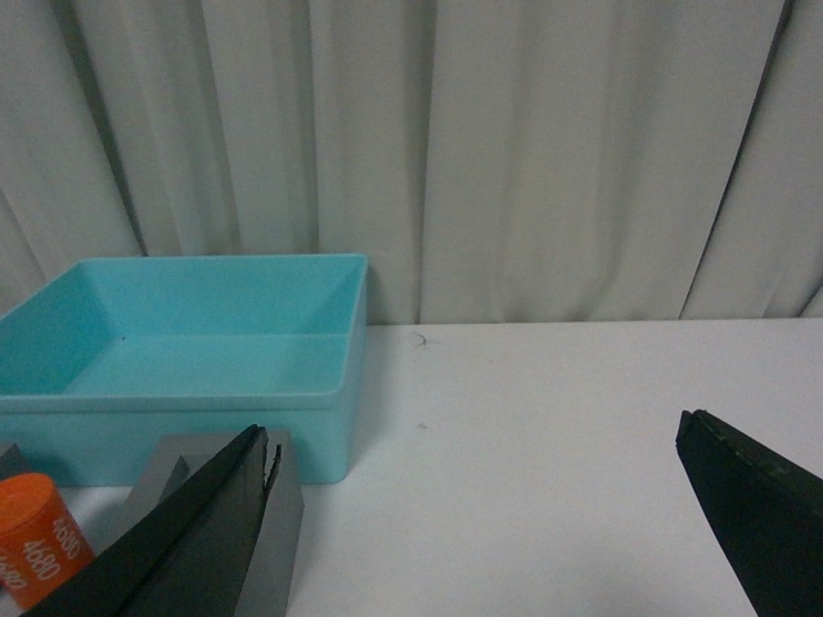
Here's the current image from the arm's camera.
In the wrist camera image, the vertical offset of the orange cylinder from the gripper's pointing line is 21 cm down.
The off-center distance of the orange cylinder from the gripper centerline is 23 cm left.
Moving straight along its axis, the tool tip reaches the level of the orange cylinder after 12 cm.
